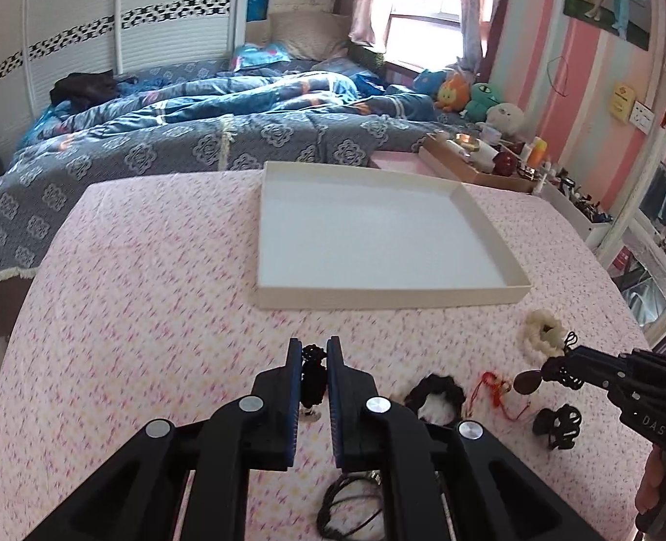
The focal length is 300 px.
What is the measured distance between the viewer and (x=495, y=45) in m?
0.932

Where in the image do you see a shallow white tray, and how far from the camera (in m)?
(391, 299), 0.287 m

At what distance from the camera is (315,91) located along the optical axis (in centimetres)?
122.8

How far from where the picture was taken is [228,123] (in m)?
0.671

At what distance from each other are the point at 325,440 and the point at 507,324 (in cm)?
25.3

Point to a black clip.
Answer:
(557, 426)

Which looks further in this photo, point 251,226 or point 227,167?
point 227,167

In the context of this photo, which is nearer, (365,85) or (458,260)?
(458,260)

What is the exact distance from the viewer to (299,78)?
119.7 cm

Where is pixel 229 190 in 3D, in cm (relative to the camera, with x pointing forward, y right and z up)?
(40.4, -14.8, 11.6)

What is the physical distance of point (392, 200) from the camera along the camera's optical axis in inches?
17.59

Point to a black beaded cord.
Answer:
(312, 382)

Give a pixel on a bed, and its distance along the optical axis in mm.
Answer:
[216,124], 663 mm

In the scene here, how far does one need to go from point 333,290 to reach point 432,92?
1500mm

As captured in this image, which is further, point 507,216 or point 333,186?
point 507,216

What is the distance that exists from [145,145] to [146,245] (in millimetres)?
434

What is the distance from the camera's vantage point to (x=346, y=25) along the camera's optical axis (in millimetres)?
1861

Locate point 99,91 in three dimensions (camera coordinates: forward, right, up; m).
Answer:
(1.242, -1.486, 1.184)

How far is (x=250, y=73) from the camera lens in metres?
1.701

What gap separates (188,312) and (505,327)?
13.68 inches

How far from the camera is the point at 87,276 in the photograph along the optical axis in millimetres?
256
